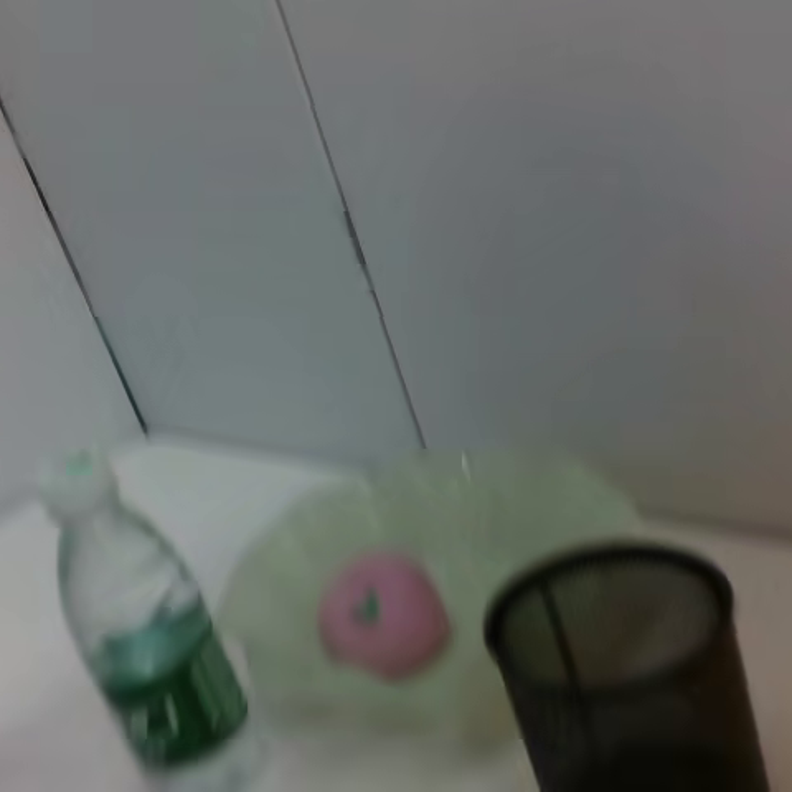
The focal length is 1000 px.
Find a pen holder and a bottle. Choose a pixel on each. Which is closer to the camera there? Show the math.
Pen holder: pixel (626, 662), depth ≈ 38.7 cm
Bottle: pixel (147, 662), depth ≈ 43.7 cm
Compare the depths: 38.7 < 43.7
Closer: pen holder
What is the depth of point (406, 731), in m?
0.472
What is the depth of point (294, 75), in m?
0.606
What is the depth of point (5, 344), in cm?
91.2
